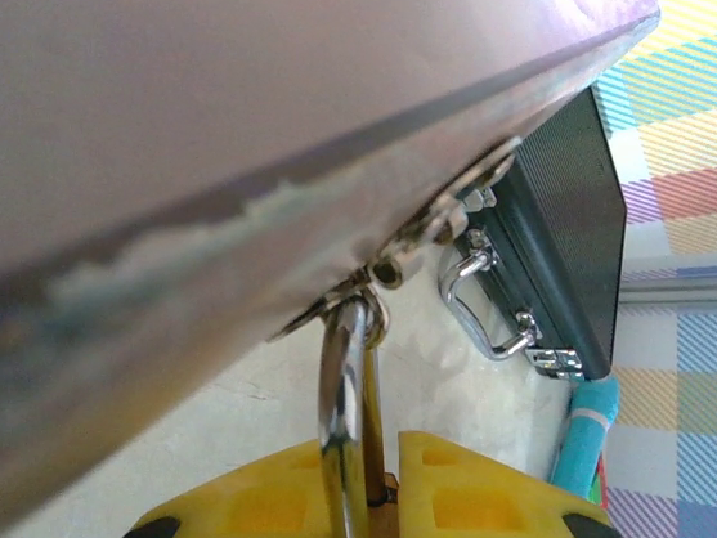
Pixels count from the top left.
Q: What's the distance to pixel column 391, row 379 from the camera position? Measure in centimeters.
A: 28.7 centimeters from the camera.
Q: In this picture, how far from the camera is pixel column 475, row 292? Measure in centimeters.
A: Maybe 37.6 centimeters.
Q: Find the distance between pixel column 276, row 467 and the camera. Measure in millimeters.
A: Around 77 millimeters.
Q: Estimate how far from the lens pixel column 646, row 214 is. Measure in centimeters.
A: That's 64.4 centimeters.
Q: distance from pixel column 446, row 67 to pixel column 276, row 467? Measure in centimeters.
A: Estimated: 6.4 centimeters.
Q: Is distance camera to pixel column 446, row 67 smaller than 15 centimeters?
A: yes
